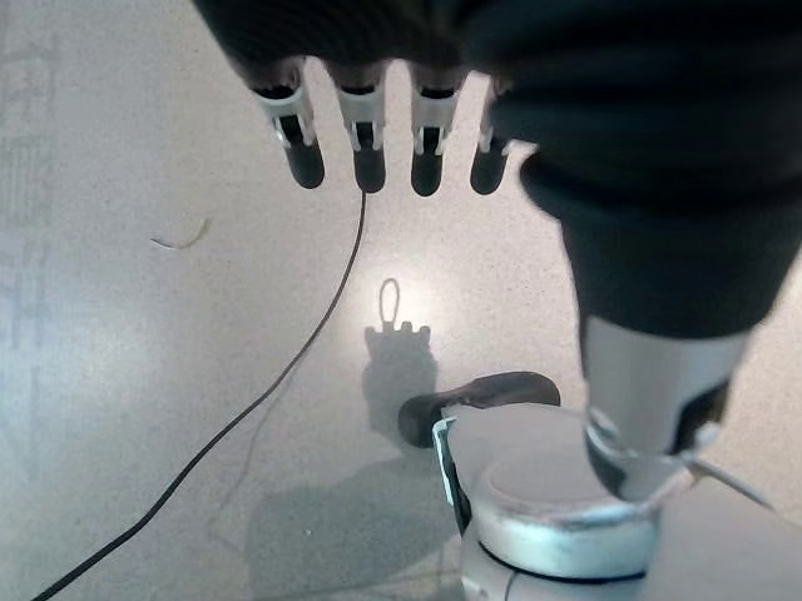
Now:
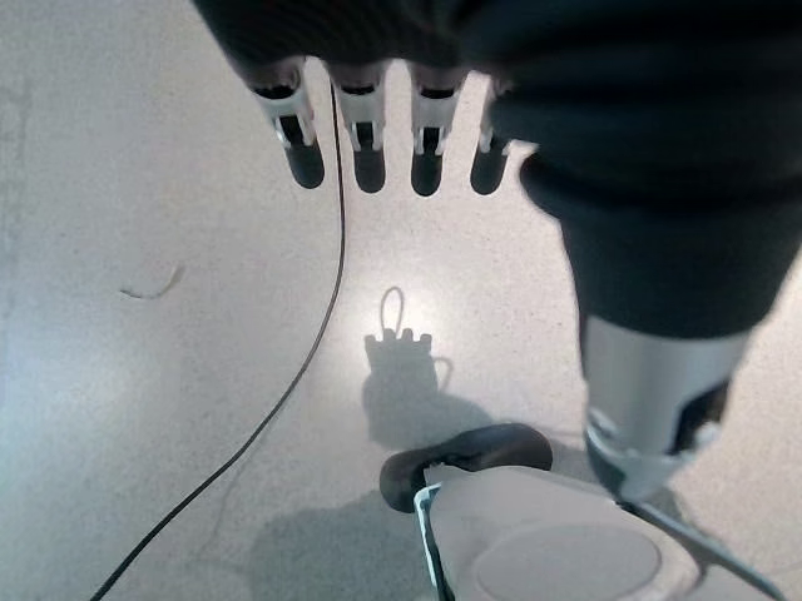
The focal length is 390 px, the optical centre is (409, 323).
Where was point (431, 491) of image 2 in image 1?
[448, 422]
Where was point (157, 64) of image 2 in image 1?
[182, 21]
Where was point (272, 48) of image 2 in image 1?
on the gripper
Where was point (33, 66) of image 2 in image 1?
[60, 23]
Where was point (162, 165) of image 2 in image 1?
[188, 121]
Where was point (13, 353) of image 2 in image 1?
[49, 297]
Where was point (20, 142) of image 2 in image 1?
[50, 96]
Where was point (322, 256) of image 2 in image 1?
[343, 210]
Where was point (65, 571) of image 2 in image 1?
[103, 498]
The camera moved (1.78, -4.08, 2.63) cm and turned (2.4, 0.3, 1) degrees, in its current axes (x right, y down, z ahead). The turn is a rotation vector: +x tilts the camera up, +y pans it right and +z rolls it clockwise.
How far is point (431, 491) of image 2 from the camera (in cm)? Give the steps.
Same point in image 1: (448, 422)
Lens distortion: small
Without the rotation = (448, 422) rotated by (-2.4, -0.3, -1) degrees = (448, 439)
Shift in y = 439 - 491 = -52 px
Pixels from centre = 439 - 323 = 116 px
Depth = (focal length * move down - pixels from centre * move ahead) / shift = (390 * (-4.08) - 116 * 2.63) / (-52) = (-1591.2 - 305.08) / (-52) = -1896.28 / (-52) = 36.5 cm
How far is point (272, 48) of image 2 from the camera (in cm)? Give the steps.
Same point in image 1: it moves with the camera, so can't triangulate
Depth by eye ≈ 8.3 cm
